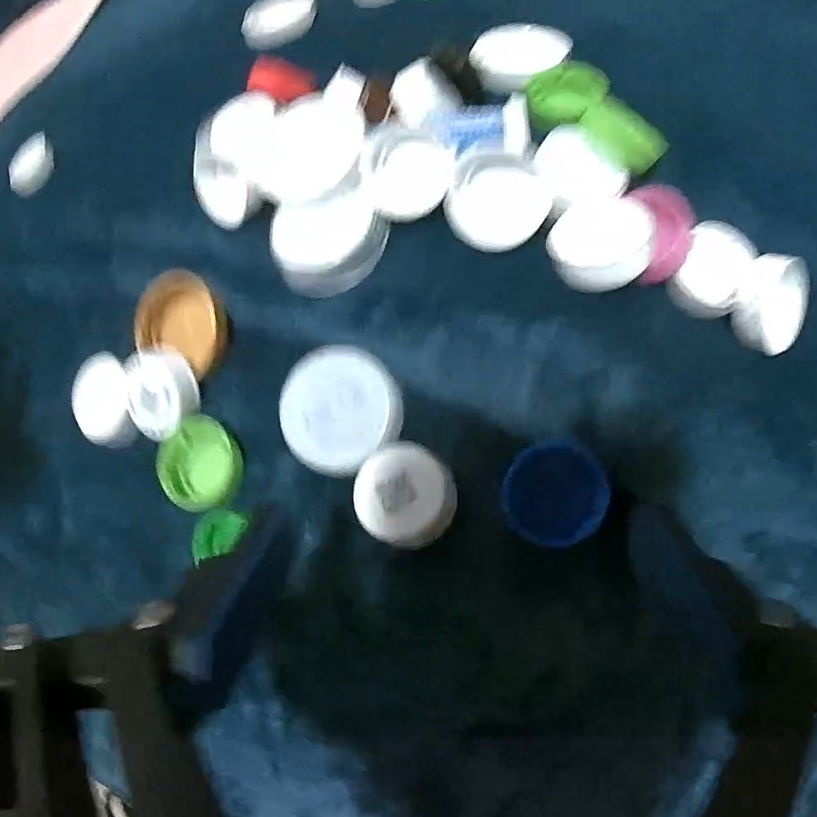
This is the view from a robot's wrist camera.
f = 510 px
> In normalised coordinates running from -1 at the left edge to +1 at the right edge, is the blue cap near (x=553, y=491)'s horizontal coordinate positive or negative?
Positive
> If you reflected this image in a mirror held along its bottom edge, would the reflection show the white cap near (x=403, y=495) to the left or right of the blue cap near (x=553, y=491)?
Left
